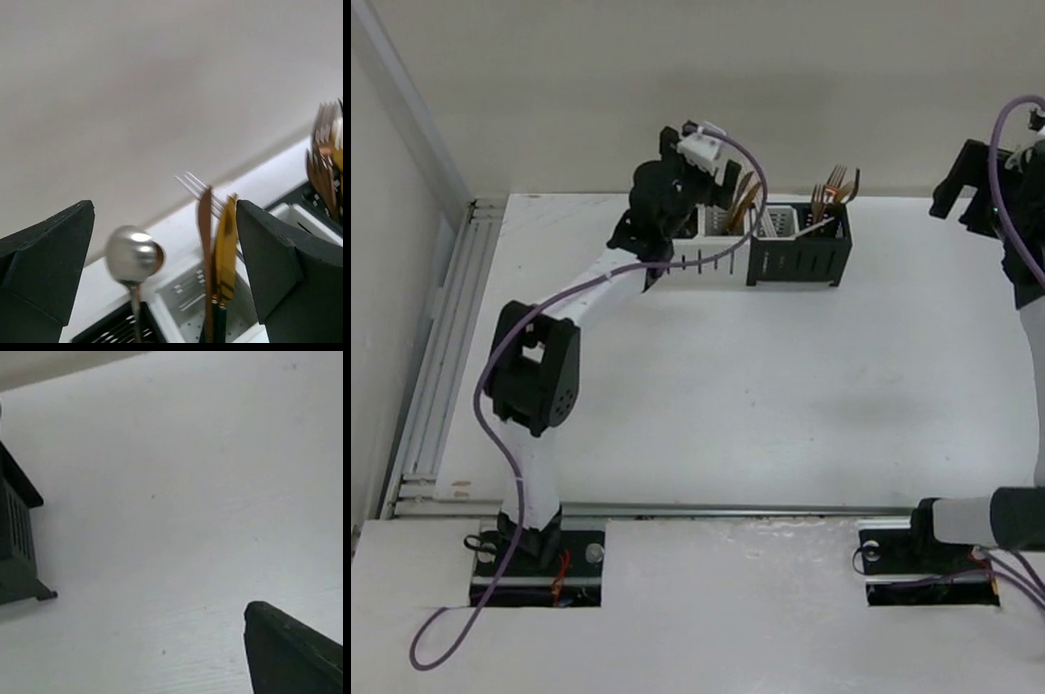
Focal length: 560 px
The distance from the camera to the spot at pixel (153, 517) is 54.9 centimeters.
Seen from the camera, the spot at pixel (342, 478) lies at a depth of 54.9 centimeters.
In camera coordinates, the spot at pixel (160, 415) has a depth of 59.1 centimeters.
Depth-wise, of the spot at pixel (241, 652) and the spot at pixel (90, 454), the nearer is the spot at pixel (241, 652).
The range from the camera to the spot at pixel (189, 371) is 60.7 centimeters.
